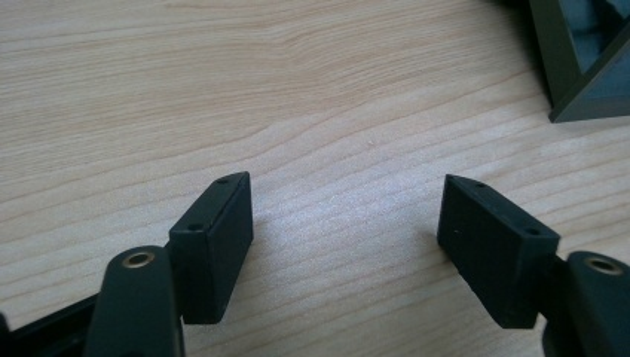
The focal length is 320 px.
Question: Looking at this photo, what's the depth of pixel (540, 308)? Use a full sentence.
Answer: From the lens, pixel (540, 308) is about 64 millimeters away.

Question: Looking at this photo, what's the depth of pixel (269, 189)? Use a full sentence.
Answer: From the lens, pixel (269, 189) is about 121 millimeters away.

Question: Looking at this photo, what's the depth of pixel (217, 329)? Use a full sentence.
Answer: From the lens, pixel (217, 329) is about 98 millimeters away.

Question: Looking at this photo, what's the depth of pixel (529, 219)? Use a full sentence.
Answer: From the lens, pixel (529, 219) is about 68 millimeters away.

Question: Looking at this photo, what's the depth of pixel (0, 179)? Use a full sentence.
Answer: From the lens, pixel (0, 179) is about 121 millimeters away.

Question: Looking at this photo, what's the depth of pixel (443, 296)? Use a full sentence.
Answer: From the lens, pixel (443, 296) is about 104 millimeters away.

